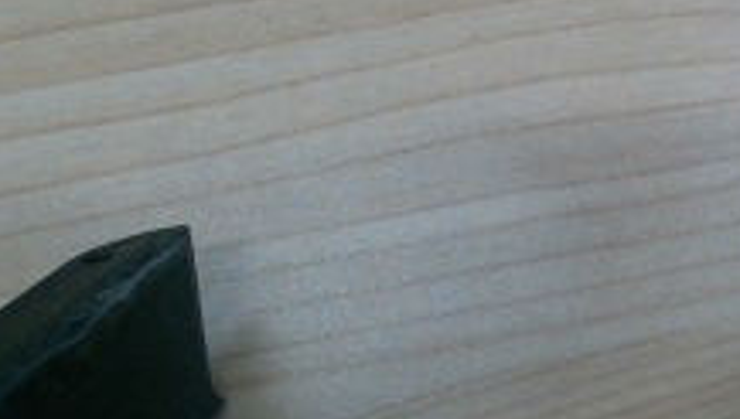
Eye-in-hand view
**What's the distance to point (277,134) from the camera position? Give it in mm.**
around 141 mm

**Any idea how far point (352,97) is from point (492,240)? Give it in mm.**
around 38 mm

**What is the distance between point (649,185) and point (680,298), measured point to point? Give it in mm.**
around 21 mm

